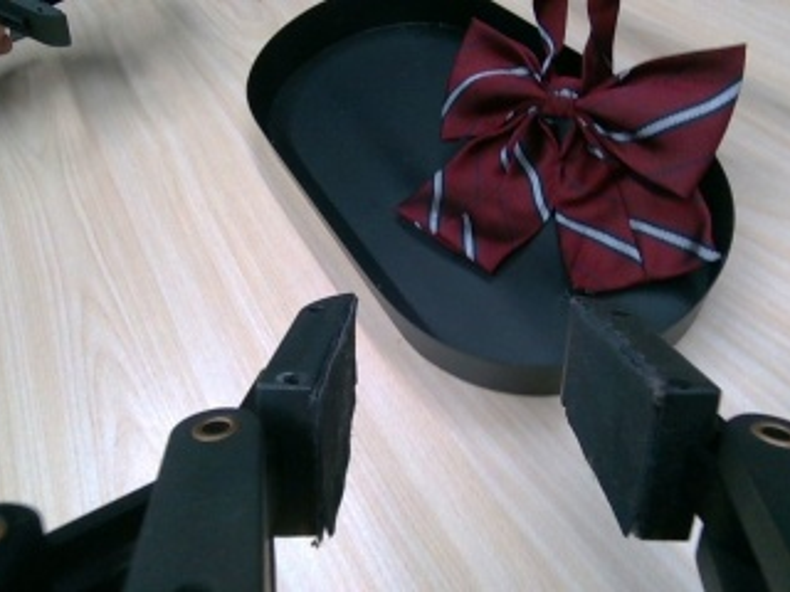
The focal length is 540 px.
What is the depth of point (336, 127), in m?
0.320
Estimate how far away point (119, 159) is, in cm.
34.7
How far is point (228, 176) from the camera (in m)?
0.318
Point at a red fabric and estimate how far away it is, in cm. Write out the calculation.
Position in the image: (586, 154)
Edge pixels: (444, 112), (707, 169)
Size in the image = √((707 - 444)² + (169 - 112)²) = 269 px
Physical size ≈ 12.3 cm
Depth = focal length × physical size / size in the image = 540 × 12.3 / 269 = 24.7 cm
